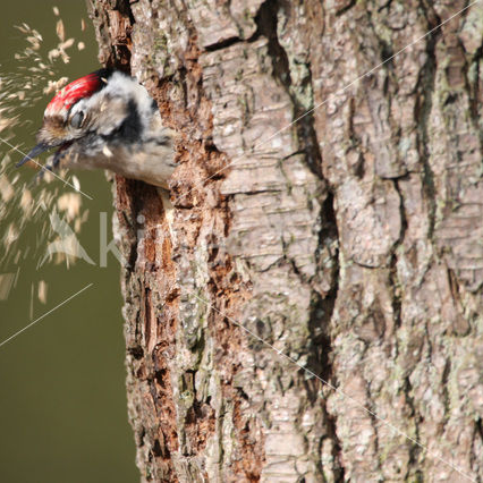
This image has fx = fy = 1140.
### How far back from the lens is the woodpecker (m)? Leave out the unit.
0.301

